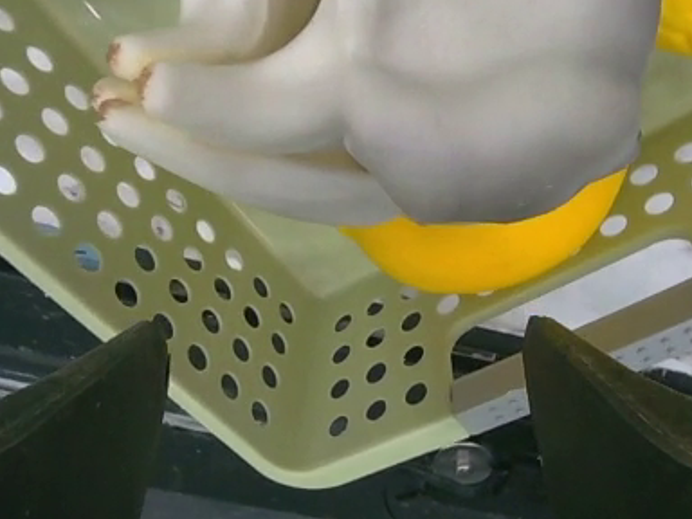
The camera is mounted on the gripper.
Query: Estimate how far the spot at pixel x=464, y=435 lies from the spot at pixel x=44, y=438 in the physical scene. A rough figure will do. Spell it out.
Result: Fourteen centimetres
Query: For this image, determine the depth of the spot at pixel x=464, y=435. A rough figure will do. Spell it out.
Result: Twenty-one centimetres
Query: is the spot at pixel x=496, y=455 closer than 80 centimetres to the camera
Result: Yes
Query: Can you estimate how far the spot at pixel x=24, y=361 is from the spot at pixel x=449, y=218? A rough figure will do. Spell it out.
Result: Twenty-five centimetres
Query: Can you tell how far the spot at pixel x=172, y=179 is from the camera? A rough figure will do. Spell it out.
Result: Twenty-four centimetres
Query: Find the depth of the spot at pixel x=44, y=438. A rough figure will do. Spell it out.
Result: Nine centimetres
